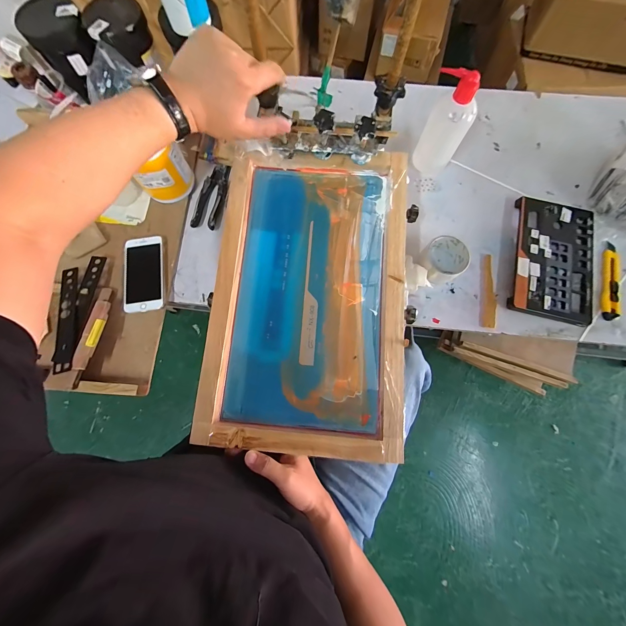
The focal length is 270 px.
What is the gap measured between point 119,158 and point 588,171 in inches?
35.30

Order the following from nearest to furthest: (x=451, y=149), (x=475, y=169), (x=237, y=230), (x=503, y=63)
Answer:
(x=237, y=230) → (x=451, y=149) → (x=475, y=169) → (x=503, y=63)

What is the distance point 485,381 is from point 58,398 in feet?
5.883

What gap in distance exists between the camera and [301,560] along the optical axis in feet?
0.977

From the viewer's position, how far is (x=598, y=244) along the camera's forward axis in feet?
1.829

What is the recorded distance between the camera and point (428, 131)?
551 mm

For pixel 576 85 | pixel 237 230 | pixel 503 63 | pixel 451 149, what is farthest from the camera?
pixel 503 63

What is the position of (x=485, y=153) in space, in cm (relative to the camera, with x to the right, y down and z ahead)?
(39.6, -36.5, 62.9)

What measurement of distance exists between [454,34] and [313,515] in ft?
7.972

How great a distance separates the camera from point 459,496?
1.057 meters

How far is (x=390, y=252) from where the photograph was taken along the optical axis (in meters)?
0.446

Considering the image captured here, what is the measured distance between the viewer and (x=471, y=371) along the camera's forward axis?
3.848ft

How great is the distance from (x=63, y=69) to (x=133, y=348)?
634mm

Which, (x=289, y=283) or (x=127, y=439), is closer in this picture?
(x=289, y=283)

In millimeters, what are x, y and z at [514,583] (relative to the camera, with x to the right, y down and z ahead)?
(747, 1002, 1013)

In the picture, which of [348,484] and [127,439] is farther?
[127,439]

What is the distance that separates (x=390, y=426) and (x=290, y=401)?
0.499ft

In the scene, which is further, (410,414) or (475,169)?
(475,169)

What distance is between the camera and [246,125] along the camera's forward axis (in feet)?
1.180

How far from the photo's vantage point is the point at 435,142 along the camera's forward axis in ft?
1.787

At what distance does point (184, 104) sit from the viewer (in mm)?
329

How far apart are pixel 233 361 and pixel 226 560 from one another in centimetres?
25.3

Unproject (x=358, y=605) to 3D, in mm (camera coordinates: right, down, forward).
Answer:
(58, 376, 352)
